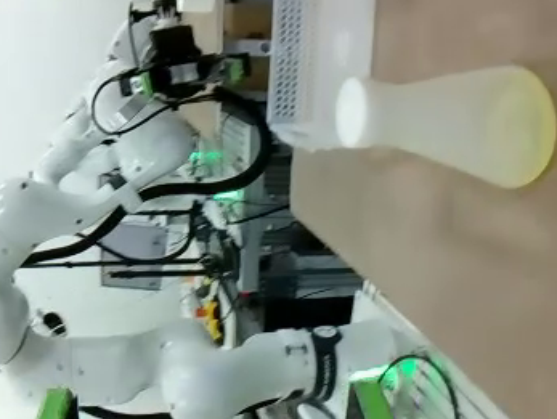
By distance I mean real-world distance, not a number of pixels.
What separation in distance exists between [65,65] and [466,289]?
4650mm

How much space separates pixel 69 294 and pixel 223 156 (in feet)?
8.113

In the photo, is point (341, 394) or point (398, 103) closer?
point (398, 103)

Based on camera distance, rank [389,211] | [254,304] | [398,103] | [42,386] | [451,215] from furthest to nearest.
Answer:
[254,304], [42,386], [389,211], [451,215], [398,103]

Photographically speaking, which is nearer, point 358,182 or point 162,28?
point 162,28

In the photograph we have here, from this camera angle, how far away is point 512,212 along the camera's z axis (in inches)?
19.60

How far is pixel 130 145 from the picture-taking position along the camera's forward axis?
823mm

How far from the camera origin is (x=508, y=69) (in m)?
0.472

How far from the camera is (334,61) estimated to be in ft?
2.547

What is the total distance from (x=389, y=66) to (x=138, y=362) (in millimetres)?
565

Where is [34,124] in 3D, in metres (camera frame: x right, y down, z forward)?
(-2.066, -0.758, 4.626)

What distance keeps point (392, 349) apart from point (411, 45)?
507 mm

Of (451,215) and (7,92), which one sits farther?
(7,92)

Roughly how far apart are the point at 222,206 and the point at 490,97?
1.597 meters

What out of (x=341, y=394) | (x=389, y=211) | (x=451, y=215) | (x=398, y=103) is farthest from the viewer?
(x=341, y=394)

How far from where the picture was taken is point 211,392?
0.811 m

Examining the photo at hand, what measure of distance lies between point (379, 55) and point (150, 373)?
57.9 centimetres

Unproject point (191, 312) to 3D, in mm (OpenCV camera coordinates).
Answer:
(-395, 473, 2620)

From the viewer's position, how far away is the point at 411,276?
66.3cm

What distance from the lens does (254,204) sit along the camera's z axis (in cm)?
198.5

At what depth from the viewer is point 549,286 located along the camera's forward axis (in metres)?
0.448

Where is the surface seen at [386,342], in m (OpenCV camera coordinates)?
(0.183, 0.218, 0.940)

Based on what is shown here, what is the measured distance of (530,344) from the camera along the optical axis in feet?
1.527
